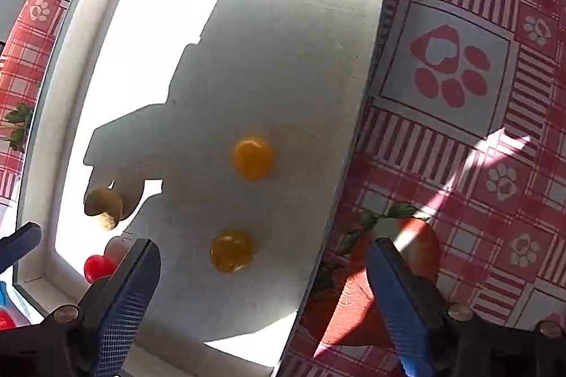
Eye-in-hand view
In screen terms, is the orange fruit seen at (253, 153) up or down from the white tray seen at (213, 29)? Down.
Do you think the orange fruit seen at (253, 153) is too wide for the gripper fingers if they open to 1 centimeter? Yes.
